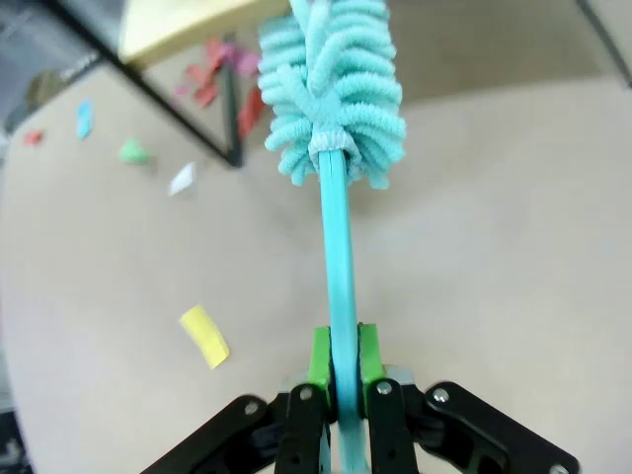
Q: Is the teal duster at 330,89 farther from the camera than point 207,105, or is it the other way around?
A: Point 207,105.
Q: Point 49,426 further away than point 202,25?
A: Yes.
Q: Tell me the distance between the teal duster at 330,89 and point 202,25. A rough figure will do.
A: 7 centimeters.
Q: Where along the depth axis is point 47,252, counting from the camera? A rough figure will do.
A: 33 centimeters.
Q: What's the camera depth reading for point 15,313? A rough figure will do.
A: 33 centimeters.
